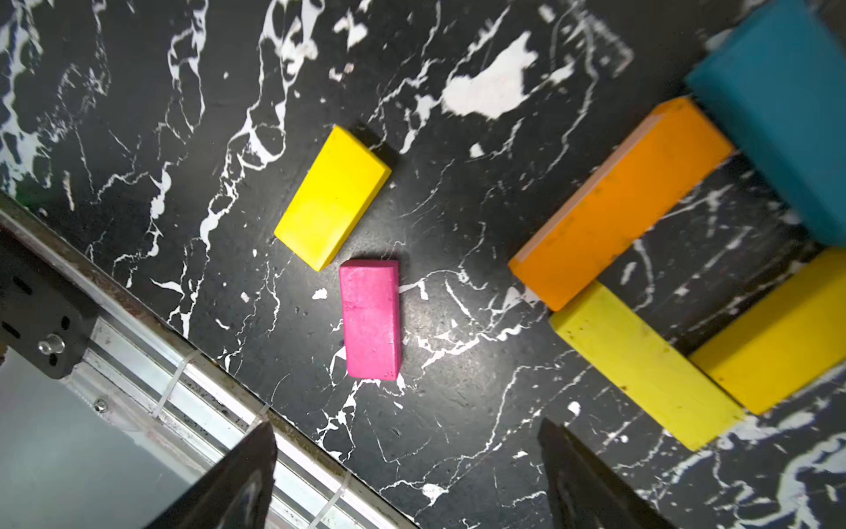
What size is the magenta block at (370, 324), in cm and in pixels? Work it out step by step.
True span ≈ 6.2 cm
Endpoints: (368, 259), (372, 378)
Apparent span = √((372 − 368)² + (378 − 259)²) = 119 px
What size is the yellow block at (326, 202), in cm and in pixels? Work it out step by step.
True span ≈ 6.1 cm
Endpoints: (294, 252), (364, 146)
Apparent span = √((364 − 294)² + (252 − 146)²) = 127 px
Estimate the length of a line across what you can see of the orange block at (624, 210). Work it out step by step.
True span ≈ 3.1 cm
Endpoints: (592, 175), (644, 232)
Apparent span = √((644 − 592)² + (232 − 175)²) = 77 px
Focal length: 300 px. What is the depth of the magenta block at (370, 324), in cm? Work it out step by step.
Depth = focal length × true span / apparent span = 300 × 6.2 / 119 = 15.6 cm
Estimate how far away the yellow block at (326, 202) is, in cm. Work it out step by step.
Depth = focal length × true span / apparent span = 300 × 6.1 / 127 = 14.4 cm
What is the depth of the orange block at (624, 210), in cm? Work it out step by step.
Depth = focal length × true span / apparent span = 300 × 3.1 / 77 = 12.1 cm
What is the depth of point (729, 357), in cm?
13.2
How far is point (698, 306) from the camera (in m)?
0.142
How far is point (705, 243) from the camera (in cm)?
13.5
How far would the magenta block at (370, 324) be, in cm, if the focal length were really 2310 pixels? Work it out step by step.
Depth = focal length × true span / apparent span = 2310 × 6.2 / 119 = 120.4 cm
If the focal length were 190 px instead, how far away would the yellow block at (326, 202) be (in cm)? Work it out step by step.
Depth = focal length × true span / apparent span = 190 × 6.1 / 127 = 9.1 cm
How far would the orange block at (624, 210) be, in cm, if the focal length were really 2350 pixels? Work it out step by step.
Depth = focal length × true span / apparent span = 2350 × 3.1 / 77 = 94.6 cm
